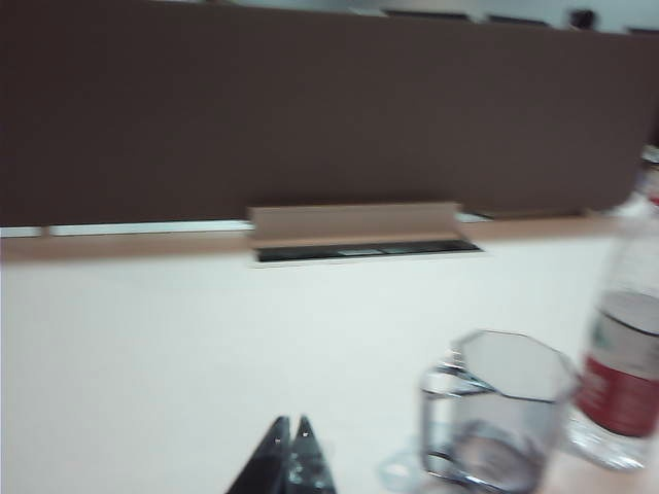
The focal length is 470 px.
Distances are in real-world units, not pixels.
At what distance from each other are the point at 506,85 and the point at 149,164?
0.59 meters

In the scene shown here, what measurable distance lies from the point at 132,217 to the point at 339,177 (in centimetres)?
34.1

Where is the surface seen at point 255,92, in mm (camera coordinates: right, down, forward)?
(-124, -235, 705)

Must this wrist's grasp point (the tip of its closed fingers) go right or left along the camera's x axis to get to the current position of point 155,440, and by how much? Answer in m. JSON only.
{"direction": "left", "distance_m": 0.137}

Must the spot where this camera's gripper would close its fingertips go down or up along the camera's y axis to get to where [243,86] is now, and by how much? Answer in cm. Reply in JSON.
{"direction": "up", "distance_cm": 27.9}

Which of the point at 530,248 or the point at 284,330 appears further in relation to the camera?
the point at 530,248

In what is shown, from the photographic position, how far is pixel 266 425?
1.297 feet

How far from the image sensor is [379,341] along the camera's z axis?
0.52 metres

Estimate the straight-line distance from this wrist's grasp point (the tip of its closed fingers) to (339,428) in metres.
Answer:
0.32

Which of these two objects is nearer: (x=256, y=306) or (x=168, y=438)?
(x=168, y=438)

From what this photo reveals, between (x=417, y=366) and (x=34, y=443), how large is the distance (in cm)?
34.1

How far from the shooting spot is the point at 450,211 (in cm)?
83.2

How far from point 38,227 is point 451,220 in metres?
0.68

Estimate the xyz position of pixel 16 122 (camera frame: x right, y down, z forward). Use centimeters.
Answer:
(-45.3, -17.7, 66.0)

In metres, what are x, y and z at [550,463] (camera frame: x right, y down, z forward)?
(0.168, 0.171, 0.372)

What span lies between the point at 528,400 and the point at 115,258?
1.967 feet

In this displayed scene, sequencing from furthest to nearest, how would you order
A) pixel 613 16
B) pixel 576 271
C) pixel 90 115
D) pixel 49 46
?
pixel 613 16 > pixel 576 271 > pixel 90 115 > pixel 49 46

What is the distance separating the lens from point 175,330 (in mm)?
521

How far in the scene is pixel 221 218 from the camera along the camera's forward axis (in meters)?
0.78

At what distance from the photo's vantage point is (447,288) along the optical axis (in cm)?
64.4

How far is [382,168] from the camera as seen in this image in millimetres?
802

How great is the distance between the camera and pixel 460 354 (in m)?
0.33

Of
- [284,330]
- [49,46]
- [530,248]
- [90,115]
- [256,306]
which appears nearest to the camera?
[284,330]

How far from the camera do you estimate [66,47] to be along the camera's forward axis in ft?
2.07

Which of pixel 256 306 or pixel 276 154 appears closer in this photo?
pixel 256 306

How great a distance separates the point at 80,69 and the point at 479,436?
2.201ft

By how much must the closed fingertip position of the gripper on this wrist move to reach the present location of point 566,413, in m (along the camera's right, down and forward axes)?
(0.158, 0.070, 0.211)
